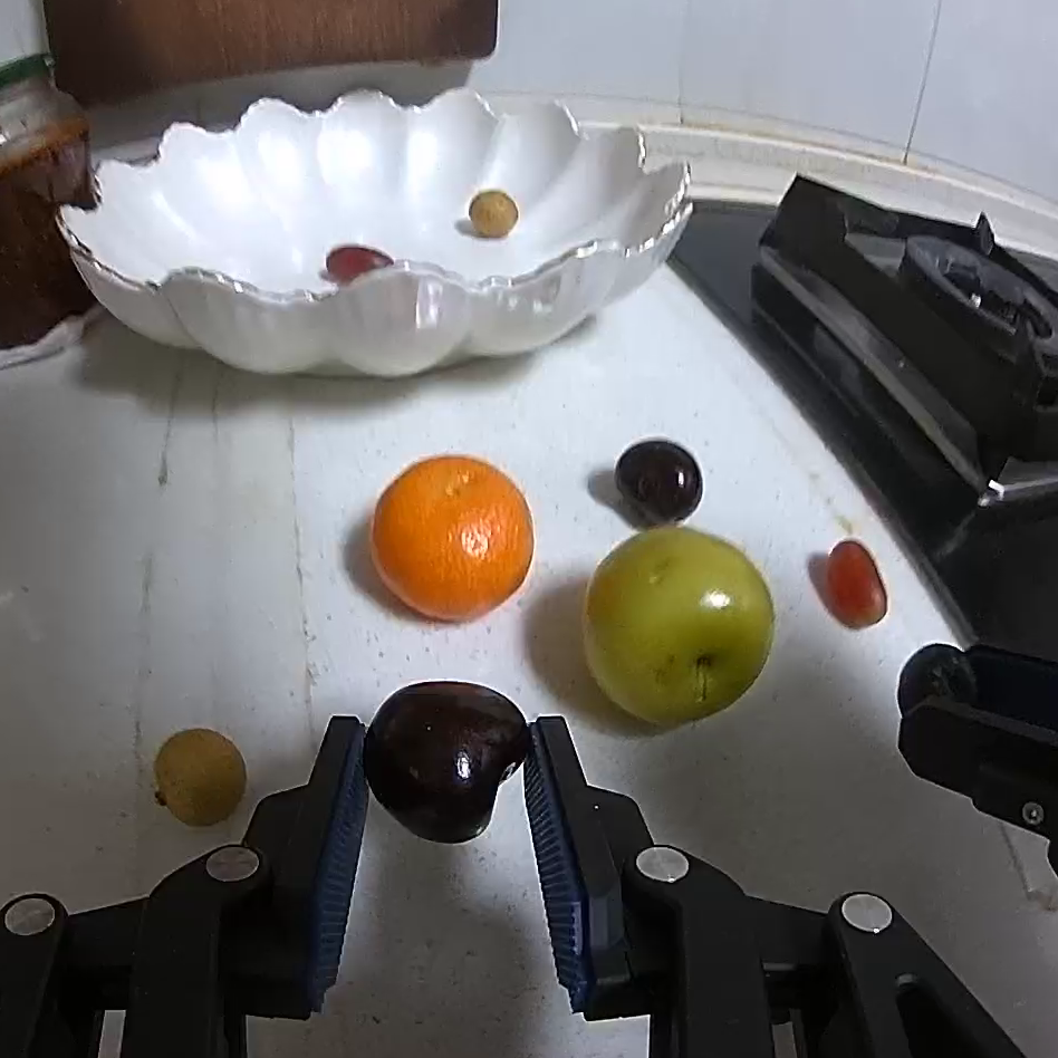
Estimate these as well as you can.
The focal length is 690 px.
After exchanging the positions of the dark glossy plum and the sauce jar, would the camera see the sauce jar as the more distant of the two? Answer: No
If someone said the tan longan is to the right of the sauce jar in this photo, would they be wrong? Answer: No
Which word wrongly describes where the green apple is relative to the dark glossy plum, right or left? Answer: Left
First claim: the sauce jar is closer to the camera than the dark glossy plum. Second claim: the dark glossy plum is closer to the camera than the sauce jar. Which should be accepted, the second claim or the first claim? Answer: The second claim
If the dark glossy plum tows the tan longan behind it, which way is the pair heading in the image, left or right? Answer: Right
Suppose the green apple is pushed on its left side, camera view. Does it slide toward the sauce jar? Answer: No
